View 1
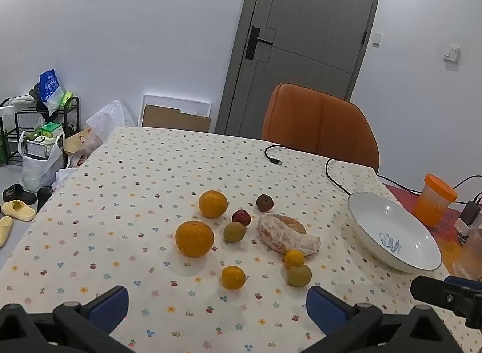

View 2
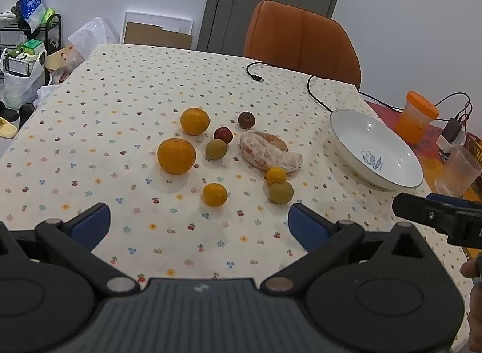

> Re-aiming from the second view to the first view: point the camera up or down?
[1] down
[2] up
2
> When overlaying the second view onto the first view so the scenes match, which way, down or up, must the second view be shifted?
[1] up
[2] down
2
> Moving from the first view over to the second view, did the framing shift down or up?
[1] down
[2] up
1
